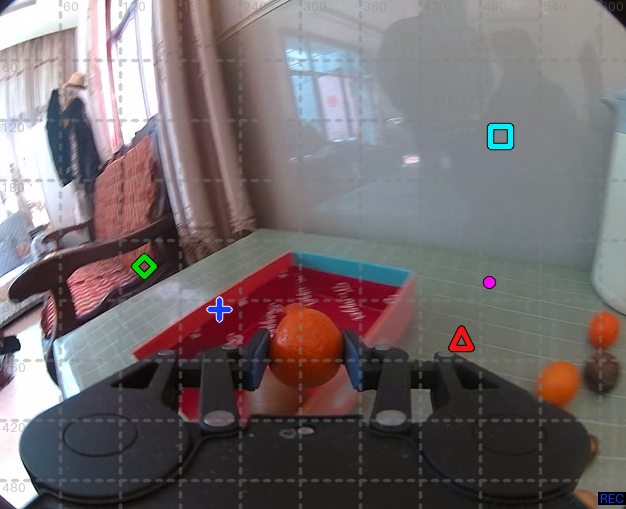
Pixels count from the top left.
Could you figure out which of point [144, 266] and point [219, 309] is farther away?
point [144, 266]
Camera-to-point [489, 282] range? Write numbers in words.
thirty-three centimetres
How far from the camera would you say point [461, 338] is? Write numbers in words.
twenty-six centimetres
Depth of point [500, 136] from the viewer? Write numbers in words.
thirty-two centimetres
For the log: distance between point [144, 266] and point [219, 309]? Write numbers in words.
seventy-seven centimetres
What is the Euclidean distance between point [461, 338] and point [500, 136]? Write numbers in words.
thirty centimetres
